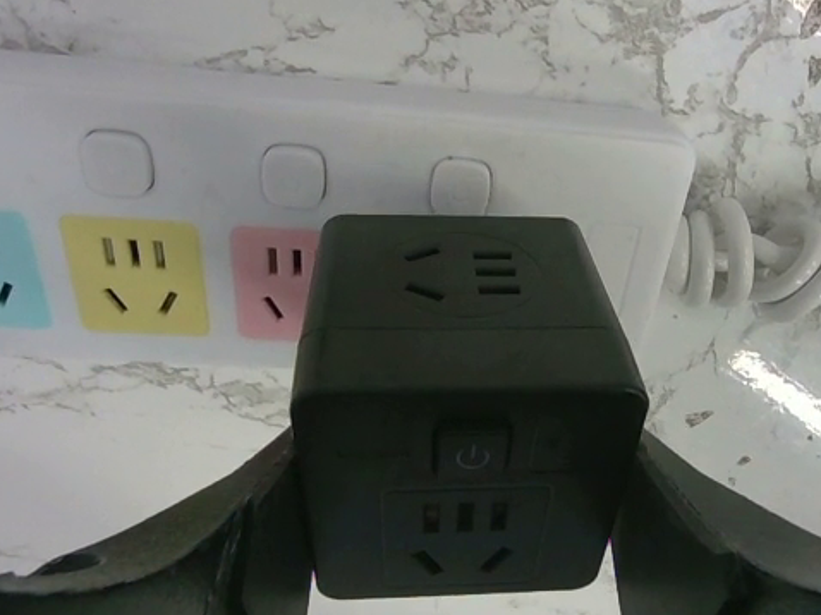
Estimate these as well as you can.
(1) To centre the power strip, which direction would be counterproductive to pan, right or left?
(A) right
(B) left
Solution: (A)
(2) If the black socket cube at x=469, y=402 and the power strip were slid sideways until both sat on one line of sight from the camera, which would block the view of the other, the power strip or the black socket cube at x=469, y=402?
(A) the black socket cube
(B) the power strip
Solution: (A)
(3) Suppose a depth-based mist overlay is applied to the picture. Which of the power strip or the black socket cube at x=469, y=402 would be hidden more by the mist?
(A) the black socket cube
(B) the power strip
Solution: (B)
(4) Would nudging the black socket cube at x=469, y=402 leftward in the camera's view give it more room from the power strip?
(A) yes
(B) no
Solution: (B)
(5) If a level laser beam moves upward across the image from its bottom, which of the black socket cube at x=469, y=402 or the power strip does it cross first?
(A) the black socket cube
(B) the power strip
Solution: (A)
